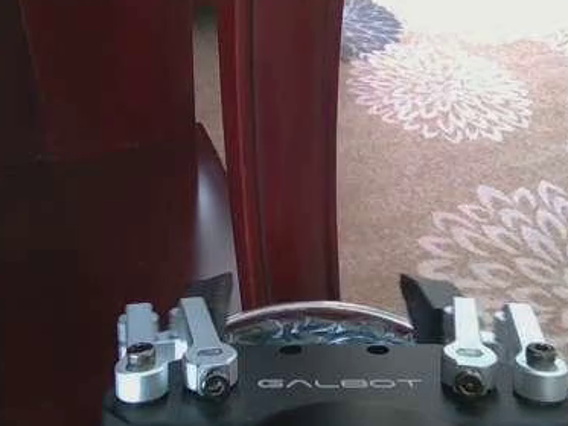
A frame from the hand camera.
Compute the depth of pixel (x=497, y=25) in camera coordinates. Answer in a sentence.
Seen from the camera, pixel (x=497, y=25) lies at a depth of 127.3cm.
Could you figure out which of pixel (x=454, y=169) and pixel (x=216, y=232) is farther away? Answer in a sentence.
Comparing pixel (x=216, y=232) and pixel (x=454, y=169), the more distant object is pixel (x=454, y=169).
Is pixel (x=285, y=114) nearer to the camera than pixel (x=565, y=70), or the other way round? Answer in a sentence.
When pixel (x=565, y=70) and pixel (x=285, y=114) are compared by distance to the camera, the closer is pixel (x=285, y=114).
